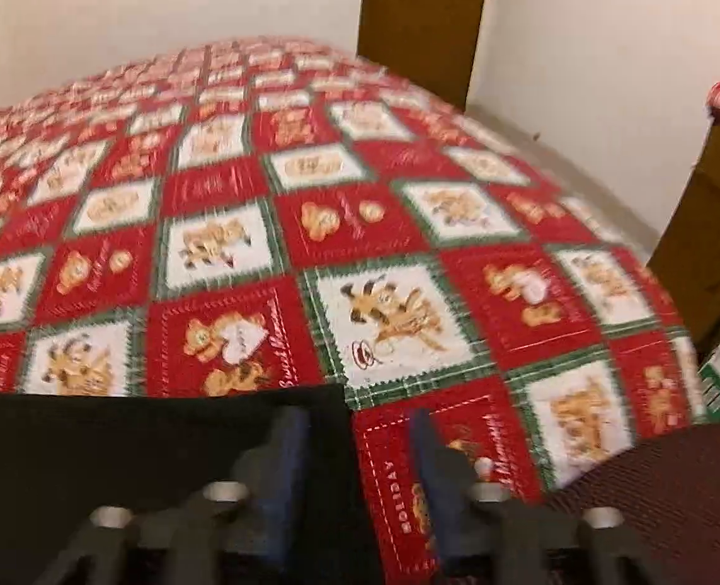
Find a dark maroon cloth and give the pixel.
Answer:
(663, 546)

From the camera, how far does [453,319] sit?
0.716ft

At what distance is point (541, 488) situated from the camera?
0.500 ft

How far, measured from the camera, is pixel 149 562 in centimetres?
6.0

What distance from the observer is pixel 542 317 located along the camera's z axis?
0.228m

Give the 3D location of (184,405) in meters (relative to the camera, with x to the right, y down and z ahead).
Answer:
(-0.083, 0.052, 0.165)

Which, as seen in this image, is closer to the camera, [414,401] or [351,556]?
[351,556]

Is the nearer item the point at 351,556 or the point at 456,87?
the point at 351,556

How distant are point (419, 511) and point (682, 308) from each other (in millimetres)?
1120

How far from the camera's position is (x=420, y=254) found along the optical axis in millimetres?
254

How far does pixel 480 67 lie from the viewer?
6.991 ft

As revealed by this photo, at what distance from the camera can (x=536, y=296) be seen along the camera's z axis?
0.785 ft

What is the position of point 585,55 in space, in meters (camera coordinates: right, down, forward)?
(1.118, -1.197, 1.420)

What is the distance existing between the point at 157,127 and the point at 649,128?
1.810m

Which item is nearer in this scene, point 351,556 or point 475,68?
point 351,556

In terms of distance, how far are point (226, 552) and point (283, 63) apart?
793 mm

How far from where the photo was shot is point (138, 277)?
218 mm

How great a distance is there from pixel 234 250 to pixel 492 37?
250.6 cm

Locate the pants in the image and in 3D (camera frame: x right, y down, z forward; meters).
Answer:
(34, 451), at (-0.163, 0.076, 0.129)
